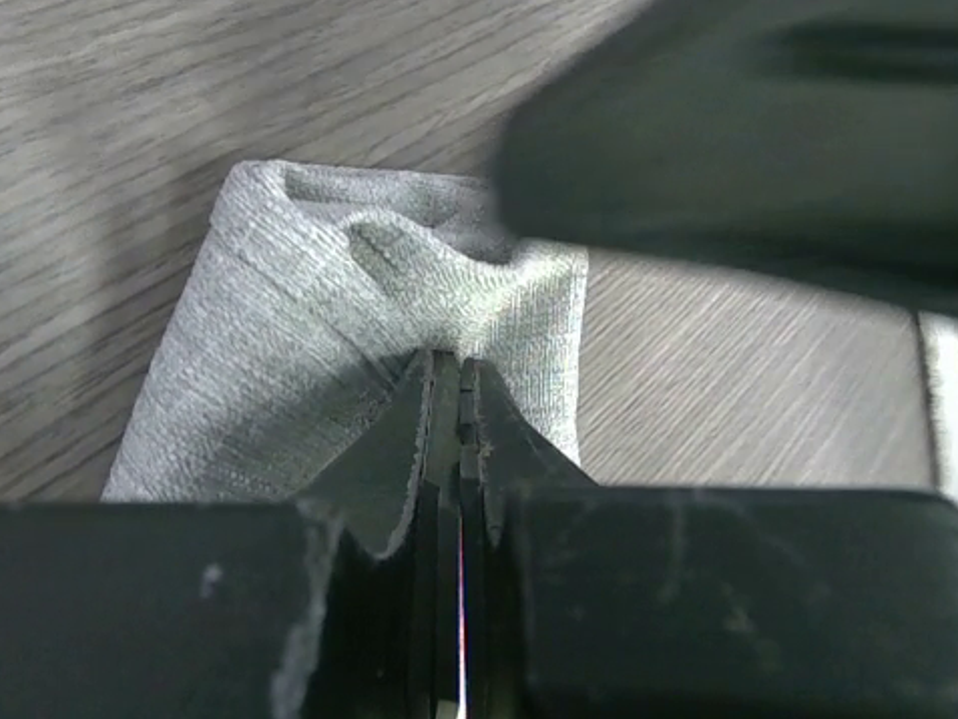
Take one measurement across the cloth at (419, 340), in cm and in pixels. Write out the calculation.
Real span: about 7.4 cm
Edges: (168, 329), (578, 347)
Span in the image = sqrt((578 - 168)^2 + (347 - 329)^2) = 410 px
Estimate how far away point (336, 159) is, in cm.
14.8
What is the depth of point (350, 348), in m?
0.132
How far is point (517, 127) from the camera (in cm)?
8.0
